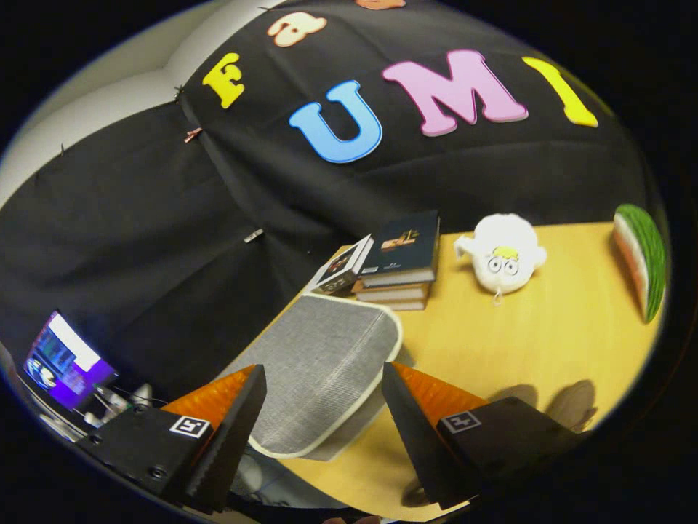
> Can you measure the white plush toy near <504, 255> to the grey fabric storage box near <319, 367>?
Approximately 407 millimetres
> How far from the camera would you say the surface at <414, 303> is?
Approximately 515 millimetres
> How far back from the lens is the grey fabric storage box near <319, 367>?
Approximately 269 millimetres
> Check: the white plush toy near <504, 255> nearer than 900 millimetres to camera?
Yes
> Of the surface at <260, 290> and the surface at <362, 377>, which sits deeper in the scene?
The surface at <260, 290>
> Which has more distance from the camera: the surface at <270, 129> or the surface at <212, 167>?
The surface at <212, 167>
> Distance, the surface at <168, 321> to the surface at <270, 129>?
Approximately 1032 millimetres
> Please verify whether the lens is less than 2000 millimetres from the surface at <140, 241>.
Yes
